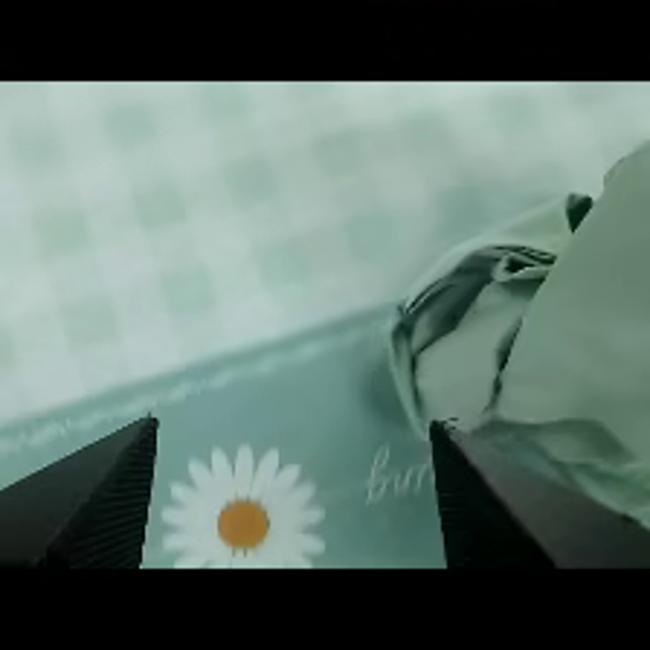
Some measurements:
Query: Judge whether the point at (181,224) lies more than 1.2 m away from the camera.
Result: no
